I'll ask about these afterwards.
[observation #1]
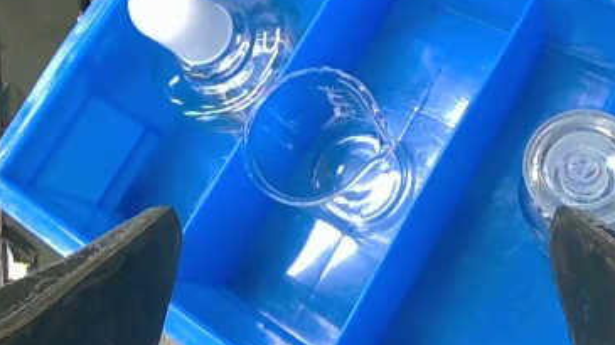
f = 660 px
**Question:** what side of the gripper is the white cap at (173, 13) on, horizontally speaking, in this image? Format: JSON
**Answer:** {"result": "left"}

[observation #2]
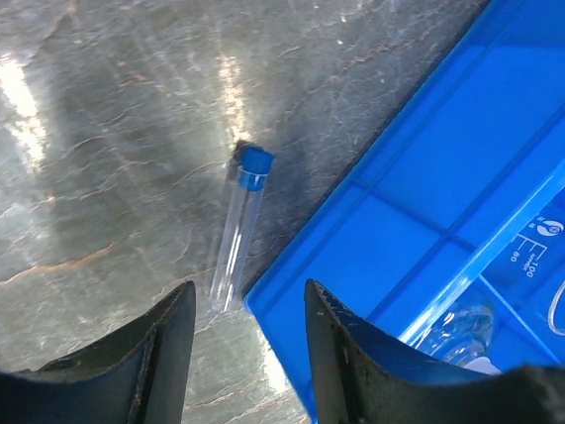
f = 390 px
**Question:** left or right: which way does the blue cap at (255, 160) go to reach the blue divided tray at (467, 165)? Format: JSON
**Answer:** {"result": "right"}

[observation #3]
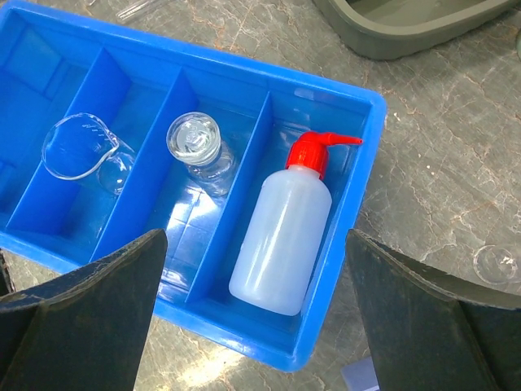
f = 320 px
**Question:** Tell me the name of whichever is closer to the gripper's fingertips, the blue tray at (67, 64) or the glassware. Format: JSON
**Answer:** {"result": "glassware"}

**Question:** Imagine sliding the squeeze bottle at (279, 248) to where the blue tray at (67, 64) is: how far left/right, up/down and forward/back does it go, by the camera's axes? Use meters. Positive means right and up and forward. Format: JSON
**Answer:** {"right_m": -0.227, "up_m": 0.185, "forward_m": 0.113}

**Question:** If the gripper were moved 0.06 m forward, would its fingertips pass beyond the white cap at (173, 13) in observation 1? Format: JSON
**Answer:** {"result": false}

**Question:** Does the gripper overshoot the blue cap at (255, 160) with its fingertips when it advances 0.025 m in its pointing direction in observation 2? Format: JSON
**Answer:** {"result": false}

